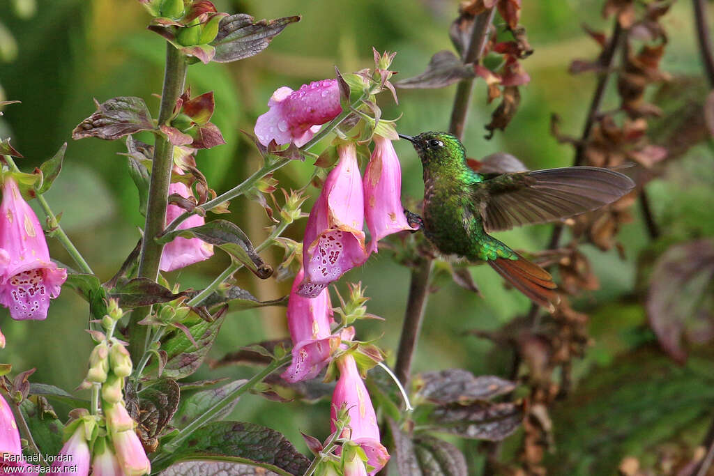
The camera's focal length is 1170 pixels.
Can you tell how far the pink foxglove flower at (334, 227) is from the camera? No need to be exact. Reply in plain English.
Estimated at 13 inches.
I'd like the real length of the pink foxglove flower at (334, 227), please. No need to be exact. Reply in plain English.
It measures roughly 2 inches.
